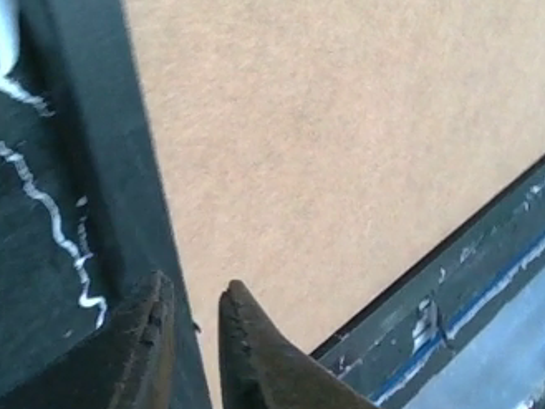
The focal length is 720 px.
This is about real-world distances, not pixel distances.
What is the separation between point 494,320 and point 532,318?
0.121 meters

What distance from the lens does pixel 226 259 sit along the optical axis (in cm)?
21.7

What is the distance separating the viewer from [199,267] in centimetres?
21.0

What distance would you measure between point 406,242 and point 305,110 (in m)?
0.126

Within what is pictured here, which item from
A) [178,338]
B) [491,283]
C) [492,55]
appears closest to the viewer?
[178,338]

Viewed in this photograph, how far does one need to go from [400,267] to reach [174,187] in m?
0.167

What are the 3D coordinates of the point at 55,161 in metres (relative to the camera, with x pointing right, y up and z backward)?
(-0.050, 0.010, -0.162)

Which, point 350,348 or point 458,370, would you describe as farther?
point 458,370

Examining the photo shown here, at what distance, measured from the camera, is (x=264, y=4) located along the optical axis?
0.170m

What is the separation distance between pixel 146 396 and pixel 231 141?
10.8 cm

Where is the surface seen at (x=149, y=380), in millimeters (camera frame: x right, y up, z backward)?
(-17, -24, -95)

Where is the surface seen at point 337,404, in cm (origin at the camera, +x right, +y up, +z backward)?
(0.7, -2.3, -8.2)

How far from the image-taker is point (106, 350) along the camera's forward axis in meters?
0.098

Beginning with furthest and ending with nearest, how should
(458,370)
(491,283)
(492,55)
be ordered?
(458,370)
(491,283)
(492,55)

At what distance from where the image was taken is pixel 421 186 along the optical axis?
11.49 inches

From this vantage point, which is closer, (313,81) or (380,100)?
(313,81)

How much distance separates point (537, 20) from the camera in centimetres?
28.6

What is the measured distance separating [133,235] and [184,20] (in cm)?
5.7

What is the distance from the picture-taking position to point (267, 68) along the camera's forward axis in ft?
0.602

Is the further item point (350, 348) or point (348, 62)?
point (350, 348)

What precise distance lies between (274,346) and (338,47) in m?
0.118

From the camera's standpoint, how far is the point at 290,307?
0.873ft

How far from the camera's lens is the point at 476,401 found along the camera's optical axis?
68.0 centimetres
